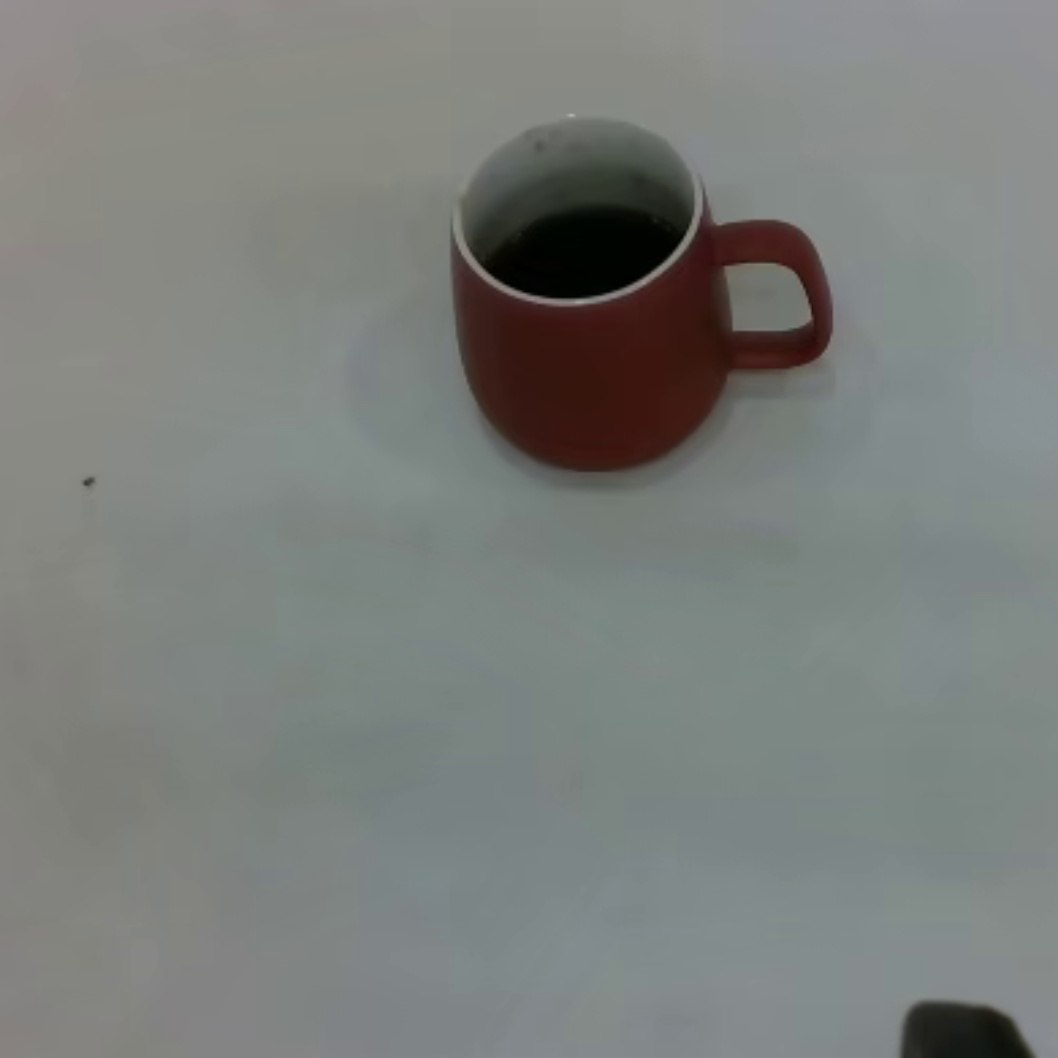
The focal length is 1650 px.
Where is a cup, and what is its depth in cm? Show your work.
Location: (584, 337)
Endpoints: (525, 135), (704, 419)
Apparent span = √((704 − 525)² + (419 − 135)²) = 336 px
Real span ≈ 11.1 cm
Depth = focal length × real span / apparent span = 1650 × 11.1 / 336 = 54.5 cm
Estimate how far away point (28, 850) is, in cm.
51.9
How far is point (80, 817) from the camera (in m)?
0.523
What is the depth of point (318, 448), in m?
0.586
